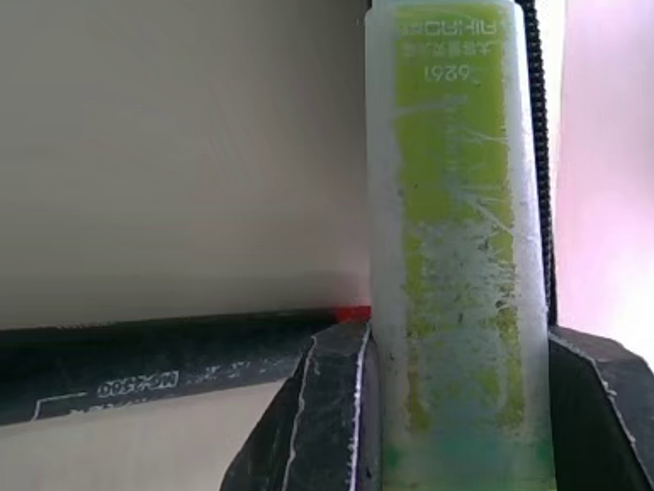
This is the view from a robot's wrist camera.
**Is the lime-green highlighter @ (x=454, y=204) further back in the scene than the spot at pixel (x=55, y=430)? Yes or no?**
no

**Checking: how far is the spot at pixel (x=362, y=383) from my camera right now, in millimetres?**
78 mm

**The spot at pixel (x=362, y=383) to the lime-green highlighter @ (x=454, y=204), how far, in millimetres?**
27 mm

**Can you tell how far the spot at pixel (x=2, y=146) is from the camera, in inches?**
5.3 in

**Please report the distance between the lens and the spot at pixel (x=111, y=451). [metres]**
0.141 m

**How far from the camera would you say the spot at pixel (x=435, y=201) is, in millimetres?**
89 mm

